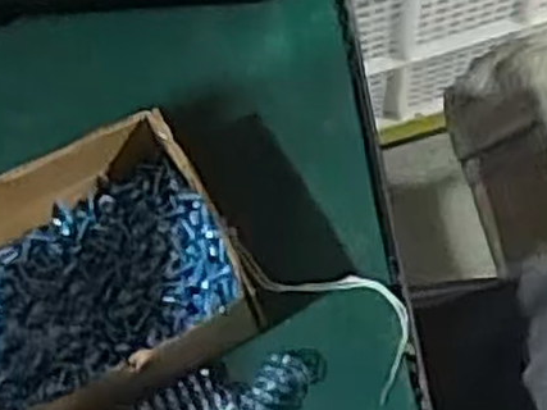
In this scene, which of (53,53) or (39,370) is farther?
(53,53)

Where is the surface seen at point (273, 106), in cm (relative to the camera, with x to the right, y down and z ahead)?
(0.0, -4.6, 46.2)

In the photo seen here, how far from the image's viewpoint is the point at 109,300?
0.414 m

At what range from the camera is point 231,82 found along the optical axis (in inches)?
18.24

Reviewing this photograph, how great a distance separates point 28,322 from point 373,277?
5.86 inches

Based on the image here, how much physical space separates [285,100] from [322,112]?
0.060ft

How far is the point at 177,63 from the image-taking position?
46.2 cm

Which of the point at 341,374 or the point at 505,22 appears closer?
the point at 341,374

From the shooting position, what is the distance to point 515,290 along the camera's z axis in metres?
0.494

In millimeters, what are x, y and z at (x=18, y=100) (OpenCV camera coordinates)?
(-119, -49, 458)

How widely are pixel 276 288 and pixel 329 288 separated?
0.023m

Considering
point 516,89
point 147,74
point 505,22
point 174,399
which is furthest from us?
point 505,22

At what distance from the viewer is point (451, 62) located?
3.537 feet

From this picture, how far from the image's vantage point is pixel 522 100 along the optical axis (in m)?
0.627

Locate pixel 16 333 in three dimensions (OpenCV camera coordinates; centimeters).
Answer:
(-10.9, 5.4, 41.3)

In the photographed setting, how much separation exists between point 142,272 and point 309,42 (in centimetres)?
14.4

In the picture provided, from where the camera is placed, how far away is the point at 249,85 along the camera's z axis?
1.522ft

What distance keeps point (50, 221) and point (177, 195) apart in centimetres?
5.8

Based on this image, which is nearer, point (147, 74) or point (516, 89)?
point (147, 74)

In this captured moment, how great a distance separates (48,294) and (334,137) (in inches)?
5.86

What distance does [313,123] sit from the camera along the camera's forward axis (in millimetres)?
461

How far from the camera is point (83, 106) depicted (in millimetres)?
452

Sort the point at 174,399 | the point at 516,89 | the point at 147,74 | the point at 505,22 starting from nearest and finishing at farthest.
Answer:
the point at 174,399 → the point at 147,74 → the point at 516,89 → the point at 505,22
